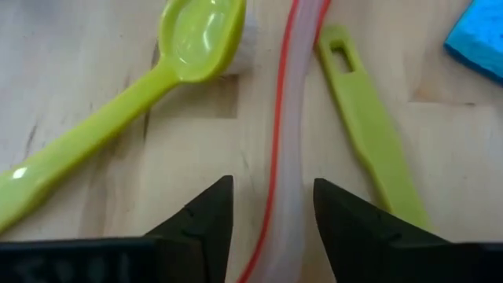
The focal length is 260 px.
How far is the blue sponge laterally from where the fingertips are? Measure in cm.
right by 9.7 centimeters
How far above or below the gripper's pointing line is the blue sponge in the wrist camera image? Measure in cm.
up by 6.0 centimeters
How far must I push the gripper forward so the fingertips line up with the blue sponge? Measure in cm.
3.6 centimeters
